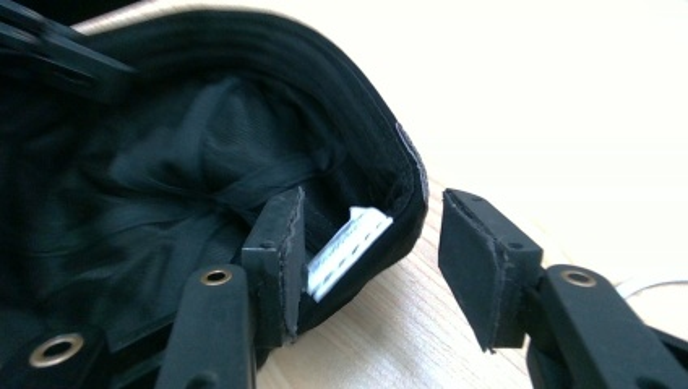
How far away does the spot at (297,177) sit from the point where this was shot in inches? 7.2 in
How far away does the spot at (570,180) sit from the point where this was shot in inches? 8.1 in
How far away does the spot at (474,315) sit from the point where this was shot in inches? 3.2 in
How far away does the spot at (189,224) sit from the point where this was shot in inches? 7.3 in
How far away does the spot at (240,51) sit from the point where this was shot in inches? 7.6 in
How far away does the spot at (195,88) sit from the point where this was shot in inches? 8.0 in
How far away does the spot at (622,195) sit from the point where this was shot in inches? 7.8 in
